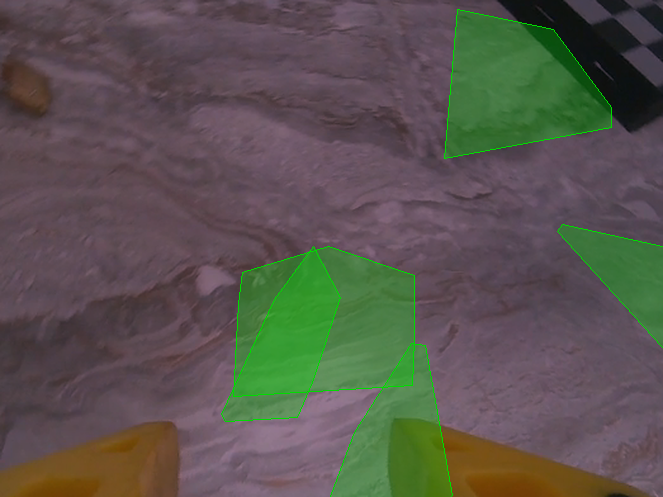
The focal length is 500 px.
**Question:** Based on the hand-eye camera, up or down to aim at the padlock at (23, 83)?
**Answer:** up

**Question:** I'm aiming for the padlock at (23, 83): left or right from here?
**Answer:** left

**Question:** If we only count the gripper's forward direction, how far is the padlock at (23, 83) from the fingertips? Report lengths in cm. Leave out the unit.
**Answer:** 23.7

